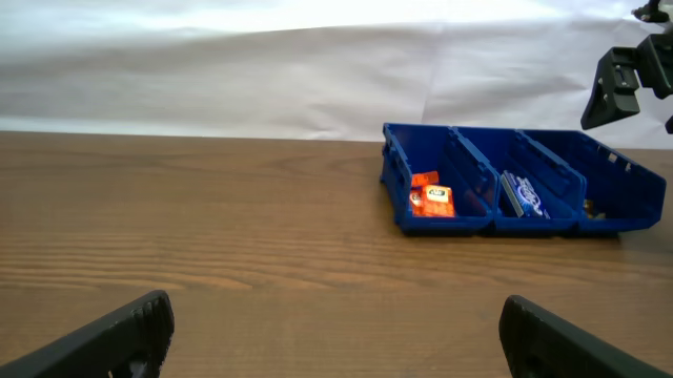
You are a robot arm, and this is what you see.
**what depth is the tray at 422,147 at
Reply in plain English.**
49.8 cm or so.

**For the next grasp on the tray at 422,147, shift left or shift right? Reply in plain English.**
From what I can see, right.

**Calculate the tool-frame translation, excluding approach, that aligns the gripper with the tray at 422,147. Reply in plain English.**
It's 10.9 cm to the right and 9.3 cm down in the gripper's frame.

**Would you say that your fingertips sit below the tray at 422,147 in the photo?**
Yes.

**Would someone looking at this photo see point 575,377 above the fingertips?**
No.

